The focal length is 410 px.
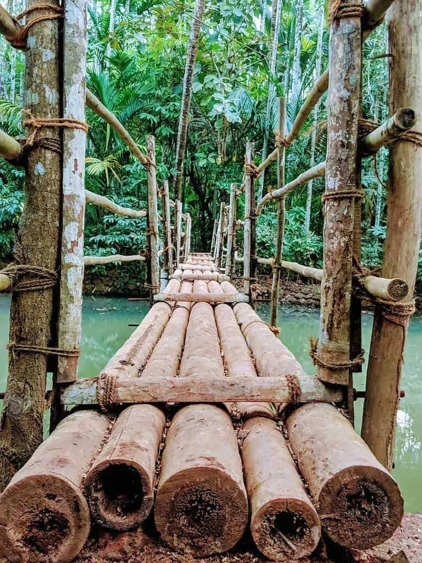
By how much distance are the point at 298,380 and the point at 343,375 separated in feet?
0.46

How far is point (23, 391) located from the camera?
126 cm

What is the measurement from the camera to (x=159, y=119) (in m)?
10.5

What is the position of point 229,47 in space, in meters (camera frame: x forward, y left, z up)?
(8.05, -0.37, 4.62)

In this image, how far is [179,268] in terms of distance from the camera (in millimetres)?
5938

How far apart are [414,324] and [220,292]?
6.41 metres

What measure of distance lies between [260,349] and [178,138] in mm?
6336

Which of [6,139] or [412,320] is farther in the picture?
[412,320]

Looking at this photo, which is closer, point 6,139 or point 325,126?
point 6,139

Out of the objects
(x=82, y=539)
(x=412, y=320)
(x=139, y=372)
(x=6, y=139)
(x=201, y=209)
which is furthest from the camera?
(x=201, y=209)

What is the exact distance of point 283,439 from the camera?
3.82ft

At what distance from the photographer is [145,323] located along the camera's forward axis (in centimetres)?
234

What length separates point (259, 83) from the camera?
34.9 feet

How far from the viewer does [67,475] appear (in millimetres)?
909

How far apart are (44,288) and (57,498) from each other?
63cm

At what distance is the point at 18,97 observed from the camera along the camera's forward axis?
10070mm

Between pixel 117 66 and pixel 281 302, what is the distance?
653cm

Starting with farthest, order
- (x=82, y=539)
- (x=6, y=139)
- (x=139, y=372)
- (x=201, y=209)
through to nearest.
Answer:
(x=201, y=209), (x=139, y=372), (x=6, y=139), (x=82, y=539)

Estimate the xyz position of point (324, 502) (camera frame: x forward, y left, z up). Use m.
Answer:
(0.93, -0.26, -0.50)

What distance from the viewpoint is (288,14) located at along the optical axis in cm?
1163

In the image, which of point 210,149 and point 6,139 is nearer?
point 6,139

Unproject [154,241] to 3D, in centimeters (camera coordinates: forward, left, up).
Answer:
(329, 45, 33)

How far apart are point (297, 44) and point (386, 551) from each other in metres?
11.2
